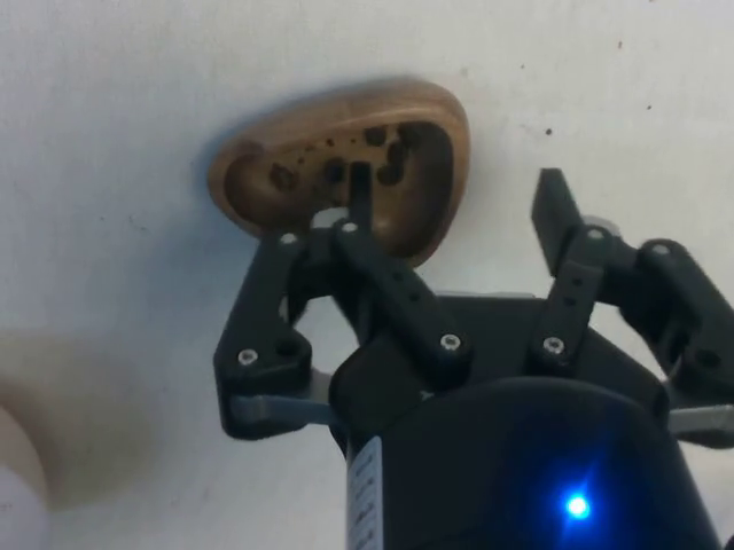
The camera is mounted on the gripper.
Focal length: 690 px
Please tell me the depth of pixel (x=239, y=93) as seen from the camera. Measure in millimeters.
248
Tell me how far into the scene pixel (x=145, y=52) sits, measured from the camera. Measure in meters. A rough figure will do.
0.23
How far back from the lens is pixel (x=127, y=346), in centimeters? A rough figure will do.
31
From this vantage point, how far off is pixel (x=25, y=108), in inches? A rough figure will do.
9
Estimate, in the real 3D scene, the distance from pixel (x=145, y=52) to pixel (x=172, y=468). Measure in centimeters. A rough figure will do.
21
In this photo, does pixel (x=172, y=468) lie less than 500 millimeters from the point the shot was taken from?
Yes
